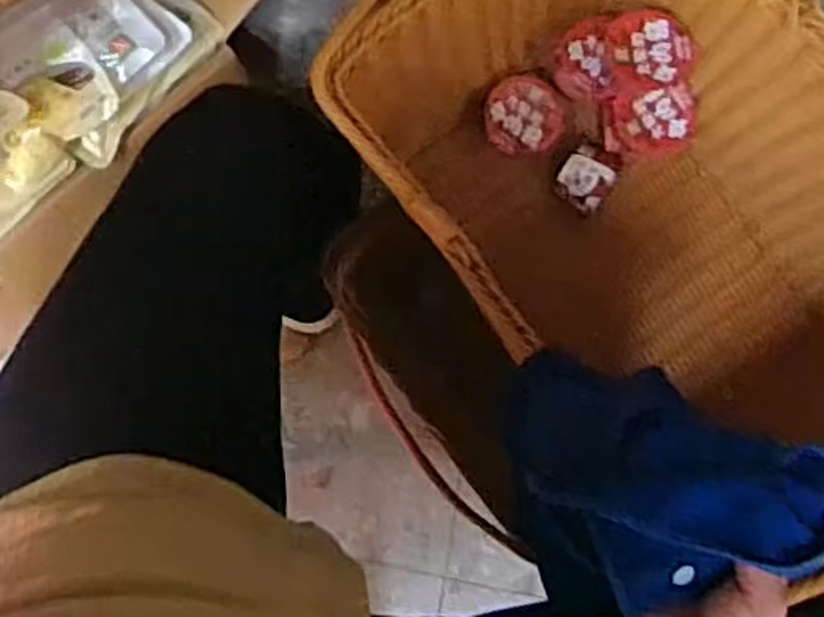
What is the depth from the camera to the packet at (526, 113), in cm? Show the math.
Edges: (482, 113), (569, 113)
Real size parallel to the image plane ≈ 7.8 cm
Size in pixels = 569 − 482 = 87 px
Focal length ≈ 970 px
Distance from the camera = focal length × real size / size in pixels = 970 × 7.8 / 87 = 87.0 cm
